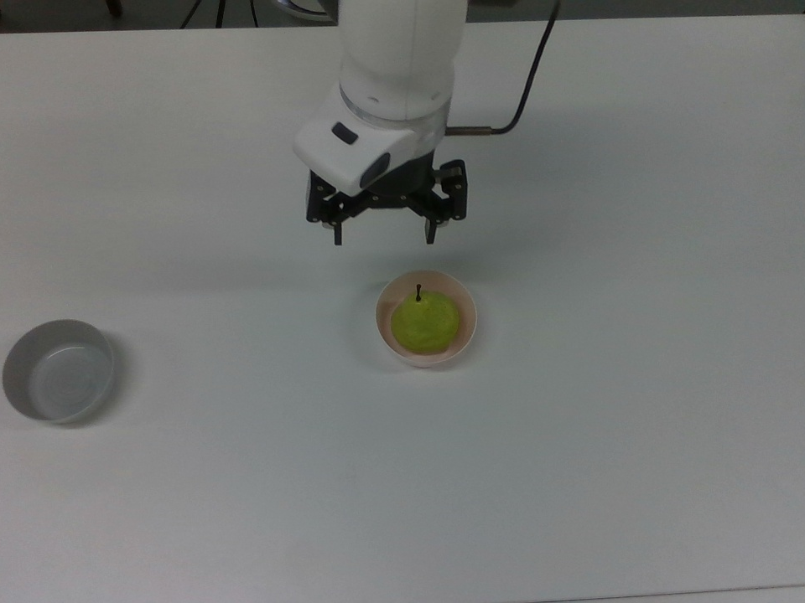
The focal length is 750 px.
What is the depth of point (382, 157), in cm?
55.7
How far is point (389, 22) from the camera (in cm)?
47.3
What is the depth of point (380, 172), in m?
0.571
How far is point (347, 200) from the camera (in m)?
0.697
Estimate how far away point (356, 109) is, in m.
0.553
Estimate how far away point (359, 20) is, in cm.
48.4
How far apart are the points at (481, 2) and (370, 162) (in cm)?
15.8
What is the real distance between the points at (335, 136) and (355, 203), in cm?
12.8
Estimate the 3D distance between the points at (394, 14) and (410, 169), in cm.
16.0
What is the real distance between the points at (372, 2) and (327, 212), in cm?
26.5
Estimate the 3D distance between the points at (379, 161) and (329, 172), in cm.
3.9
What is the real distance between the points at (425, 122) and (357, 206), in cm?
14.4
